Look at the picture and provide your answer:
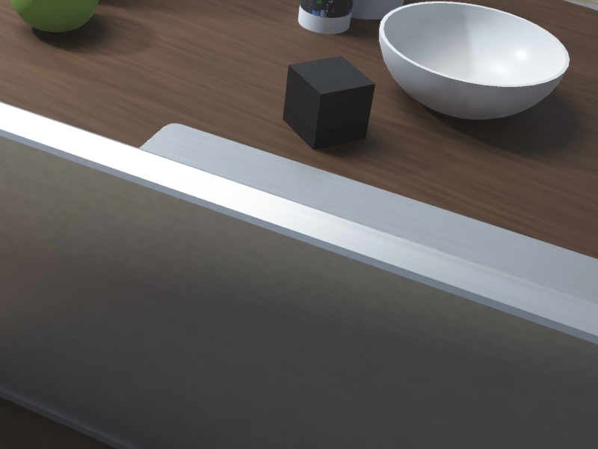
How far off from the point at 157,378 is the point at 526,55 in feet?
1.646

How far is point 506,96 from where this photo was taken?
58.0 cm

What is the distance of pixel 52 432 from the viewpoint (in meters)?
0.368

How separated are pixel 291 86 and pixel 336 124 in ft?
0.137

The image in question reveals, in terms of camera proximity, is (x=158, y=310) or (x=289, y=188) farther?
(x=289, y=188)

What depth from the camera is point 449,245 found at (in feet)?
1.594

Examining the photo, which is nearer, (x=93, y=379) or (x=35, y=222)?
(x=35, y=222)

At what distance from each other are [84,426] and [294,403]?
16.6 cm

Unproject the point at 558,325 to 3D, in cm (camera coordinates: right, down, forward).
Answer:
(4.5, 1.7, 14.4)

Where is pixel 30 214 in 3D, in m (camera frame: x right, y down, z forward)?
(-0.065, -0.002, 0.200)

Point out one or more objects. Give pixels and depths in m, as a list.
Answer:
- cube [327, 102]: 0.555 m
- laptop [276, 304]: 0.183 m

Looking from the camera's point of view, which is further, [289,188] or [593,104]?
[593,104]

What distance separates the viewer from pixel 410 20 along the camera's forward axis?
67.5cm

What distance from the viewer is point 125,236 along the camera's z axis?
0.188m

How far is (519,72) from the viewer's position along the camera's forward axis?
668mm

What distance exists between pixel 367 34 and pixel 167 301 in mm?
568

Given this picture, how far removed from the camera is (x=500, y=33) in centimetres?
68.4

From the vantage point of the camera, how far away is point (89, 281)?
21.9cm
